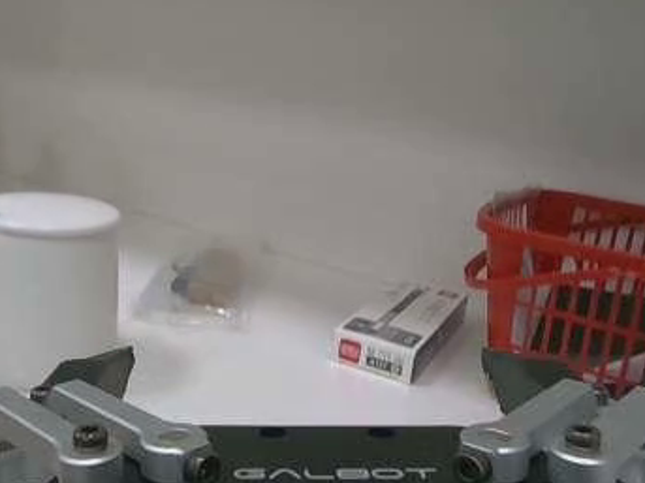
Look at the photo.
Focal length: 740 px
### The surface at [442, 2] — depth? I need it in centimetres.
60.9

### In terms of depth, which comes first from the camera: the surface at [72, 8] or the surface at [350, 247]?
surface at [350, 247]

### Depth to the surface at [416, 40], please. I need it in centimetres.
62.6

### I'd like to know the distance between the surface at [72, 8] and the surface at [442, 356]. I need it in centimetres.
57.6

